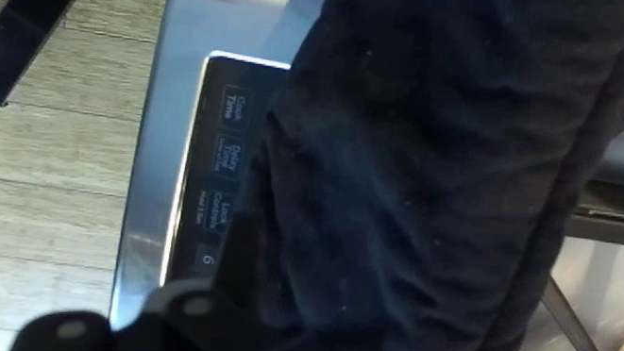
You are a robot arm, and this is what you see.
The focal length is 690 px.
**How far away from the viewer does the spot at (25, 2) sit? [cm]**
111.9 centimetres.

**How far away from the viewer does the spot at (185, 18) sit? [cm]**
31.3 centimetres.

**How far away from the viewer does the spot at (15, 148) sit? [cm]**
126.1 centimetres.

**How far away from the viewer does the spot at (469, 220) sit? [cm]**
17.9 centimetres.

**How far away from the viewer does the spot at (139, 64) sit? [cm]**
122.7 centimetres.

